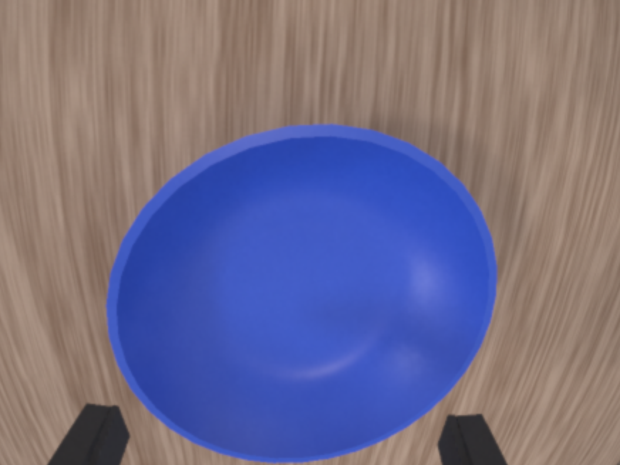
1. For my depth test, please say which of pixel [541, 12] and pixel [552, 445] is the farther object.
pixel [552, 445]
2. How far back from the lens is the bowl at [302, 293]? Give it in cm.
around 15.1cm
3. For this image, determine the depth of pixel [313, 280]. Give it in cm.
around 15.0cm
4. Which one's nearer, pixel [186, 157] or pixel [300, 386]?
pixel [186, 157]
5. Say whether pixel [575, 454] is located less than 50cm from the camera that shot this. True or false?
true
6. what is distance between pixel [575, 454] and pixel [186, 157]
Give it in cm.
around 30.0cm
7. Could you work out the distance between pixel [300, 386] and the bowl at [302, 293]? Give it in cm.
around 3.9cm
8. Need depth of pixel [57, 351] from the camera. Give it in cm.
around 14.8cm
